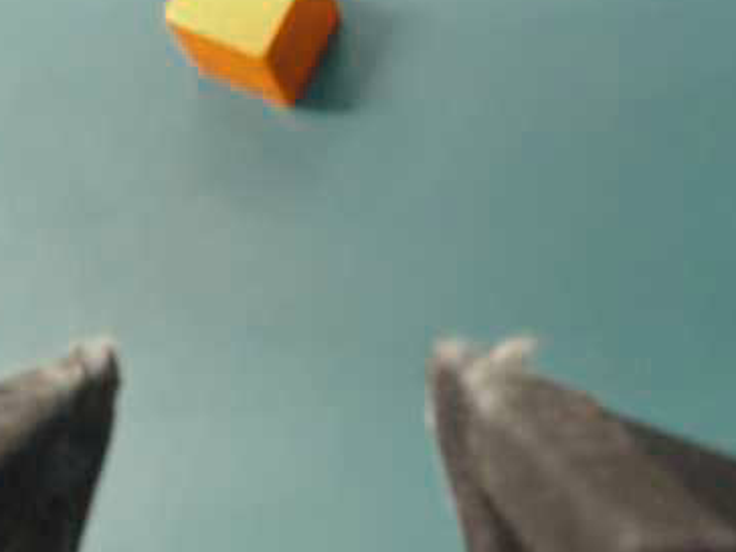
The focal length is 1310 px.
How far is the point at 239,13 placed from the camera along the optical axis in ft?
0.831

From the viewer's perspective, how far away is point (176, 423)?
10.38 inches

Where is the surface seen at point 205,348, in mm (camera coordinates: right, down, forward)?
(-33, 15, 267)

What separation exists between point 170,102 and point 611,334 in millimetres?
106

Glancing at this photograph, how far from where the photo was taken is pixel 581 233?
0.263 meters

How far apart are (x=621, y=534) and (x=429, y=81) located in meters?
0.195

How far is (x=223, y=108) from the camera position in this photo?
0.925ft

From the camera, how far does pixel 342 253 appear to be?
0.884 ft

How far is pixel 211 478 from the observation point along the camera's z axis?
25.9 centimetres

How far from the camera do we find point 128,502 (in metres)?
0.260

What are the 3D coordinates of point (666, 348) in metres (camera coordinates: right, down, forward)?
(0.057, 0.014, 0.254)

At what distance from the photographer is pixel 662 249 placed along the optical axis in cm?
26.0

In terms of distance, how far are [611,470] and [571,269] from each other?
0.158 meters

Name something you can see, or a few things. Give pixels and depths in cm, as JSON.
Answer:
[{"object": "block", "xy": [251, 5], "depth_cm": 25.4}]

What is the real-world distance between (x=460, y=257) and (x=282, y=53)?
0.177 ft

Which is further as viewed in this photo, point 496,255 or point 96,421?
point 496,255

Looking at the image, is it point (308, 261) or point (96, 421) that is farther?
point (308, 261)
